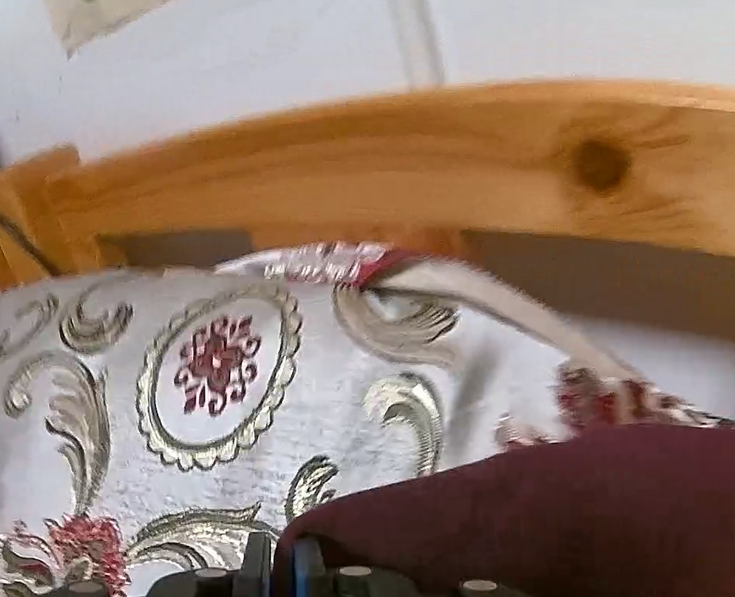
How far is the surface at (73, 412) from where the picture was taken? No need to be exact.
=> 0.22m
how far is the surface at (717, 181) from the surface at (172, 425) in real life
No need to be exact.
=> 0.22m
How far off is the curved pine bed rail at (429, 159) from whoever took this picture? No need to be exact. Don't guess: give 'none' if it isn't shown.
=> 0.22m
